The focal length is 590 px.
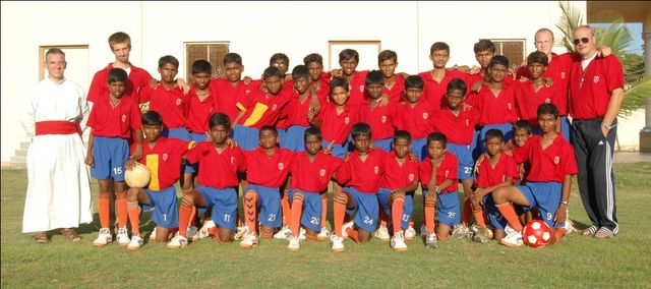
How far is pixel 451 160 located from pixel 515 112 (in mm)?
932

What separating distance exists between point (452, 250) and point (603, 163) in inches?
77.0

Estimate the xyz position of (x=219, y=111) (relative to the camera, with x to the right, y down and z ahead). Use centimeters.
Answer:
(-118, -37, 656)

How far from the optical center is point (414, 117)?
6.23 metres

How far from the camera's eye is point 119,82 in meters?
5.97

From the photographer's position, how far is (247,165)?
20.5ft

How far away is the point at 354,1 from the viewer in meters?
14.5

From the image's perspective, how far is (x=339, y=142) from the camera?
6.40 m

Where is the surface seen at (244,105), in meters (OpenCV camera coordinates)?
(-0.90, -0.44, 6.56)

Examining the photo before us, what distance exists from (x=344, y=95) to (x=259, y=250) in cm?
187

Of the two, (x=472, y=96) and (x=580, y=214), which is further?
(x=580, y=214)

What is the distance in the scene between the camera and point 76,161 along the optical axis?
624cm

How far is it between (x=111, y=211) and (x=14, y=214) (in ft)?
10.7

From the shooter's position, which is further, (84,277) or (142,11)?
(142,11)

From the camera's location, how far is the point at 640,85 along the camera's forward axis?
439 inches

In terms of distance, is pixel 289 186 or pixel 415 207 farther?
pixel 415 207

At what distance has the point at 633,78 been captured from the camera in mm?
12039

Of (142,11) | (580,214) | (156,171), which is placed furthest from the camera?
(142,11)

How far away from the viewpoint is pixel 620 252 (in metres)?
5.32

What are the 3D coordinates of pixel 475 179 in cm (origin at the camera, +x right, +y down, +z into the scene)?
(158, 37, 621)

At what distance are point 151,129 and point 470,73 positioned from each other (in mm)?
3499

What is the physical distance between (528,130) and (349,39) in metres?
8.86

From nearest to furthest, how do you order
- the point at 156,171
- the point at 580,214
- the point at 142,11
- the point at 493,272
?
the point at 493,272
the point at 156,171
the point at 580,214
the point at 142,11
